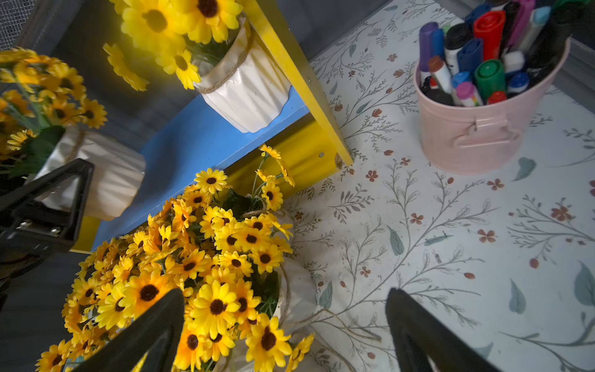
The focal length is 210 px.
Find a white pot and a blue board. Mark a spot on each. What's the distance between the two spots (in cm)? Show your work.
White pot: at (251, 97), depth ≈ 22.0 cm
Blue board: at (199, 142), depth ≈ 33.4 cm
Gap in the image plane ≈ 10.6 cm
Depth gap = 33.4 − 22.0 = 11.4 cm
Straight-line distance = √(gap in the image plane² + depth gap²) = √(10.6² + 11.4²) = 15.6 cm
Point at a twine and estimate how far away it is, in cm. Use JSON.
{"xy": [203, 90], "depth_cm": 21.6}
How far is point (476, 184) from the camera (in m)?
0.237
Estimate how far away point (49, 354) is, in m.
0.259
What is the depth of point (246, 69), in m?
0.204
